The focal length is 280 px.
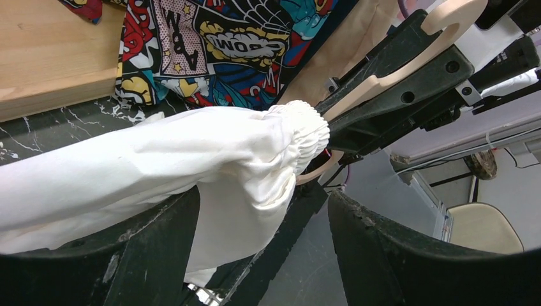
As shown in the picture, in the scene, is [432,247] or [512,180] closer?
[432,247]

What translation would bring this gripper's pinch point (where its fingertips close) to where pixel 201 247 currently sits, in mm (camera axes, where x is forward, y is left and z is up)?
(15, 36, -37)

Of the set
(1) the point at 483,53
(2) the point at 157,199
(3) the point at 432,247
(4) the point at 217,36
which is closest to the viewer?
(3) the point at 432,247

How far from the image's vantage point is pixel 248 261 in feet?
1.598

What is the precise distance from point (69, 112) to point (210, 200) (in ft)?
1.280

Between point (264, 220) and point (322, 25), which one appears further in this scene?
point (322, 25)

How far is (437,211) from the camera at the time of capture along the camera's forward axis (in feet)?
2.984

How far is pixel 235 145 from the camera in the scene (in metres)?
0.111

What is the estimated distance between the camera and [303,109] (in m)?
0.172

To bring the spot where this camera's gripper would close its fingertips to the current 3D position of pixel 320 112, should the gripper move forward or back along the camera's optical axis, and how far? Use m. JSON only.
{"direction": "forward", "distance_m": 0.037}

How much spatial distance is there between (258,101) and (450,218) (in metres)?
0.833

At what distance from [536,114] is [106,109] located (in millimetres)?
882

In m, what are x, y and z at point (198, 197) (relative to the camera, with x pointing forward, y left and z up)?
(0.141, 0.035, -0.021)

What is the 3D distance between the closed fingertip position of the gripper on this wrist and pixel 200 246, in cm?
5.4

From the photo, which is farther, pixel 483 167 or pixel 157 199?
pixel 483 167

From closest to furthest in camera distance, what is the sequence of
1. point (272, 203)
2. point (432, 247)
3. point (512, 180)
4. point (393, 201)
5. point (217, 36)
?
1. point (432, 247)
2. point (272, 203)
3. point (217, 36)
4. point (393, 201)
5. point (512, 180)

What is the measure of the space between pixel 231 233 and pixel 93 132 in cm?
37.1

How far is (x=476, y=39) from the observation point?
7.33 inches

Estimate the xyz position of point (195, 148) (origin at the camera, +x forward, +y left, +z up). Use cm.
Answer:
(10.3, 2.6, 0.3)

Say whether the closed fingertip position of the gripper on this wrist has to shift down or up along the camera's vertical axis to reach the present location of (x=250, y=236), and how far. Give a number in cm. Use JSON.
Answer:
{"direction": "down", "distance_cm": 2.6}

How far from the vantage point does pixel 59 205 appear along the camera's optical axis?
8.1 centimetres

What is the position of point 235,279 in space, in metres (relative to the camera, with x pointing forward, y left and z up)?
(0.464, 0.050, -0.209)

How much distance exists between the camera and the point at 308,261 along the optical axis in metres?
0.558

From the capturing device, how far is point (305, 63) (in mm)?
494

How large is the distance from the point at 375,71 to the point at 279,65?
0.984 ft

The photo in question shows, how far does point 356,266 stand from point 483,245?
1389 millimetres

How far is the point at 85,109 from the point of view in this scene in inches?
16.70
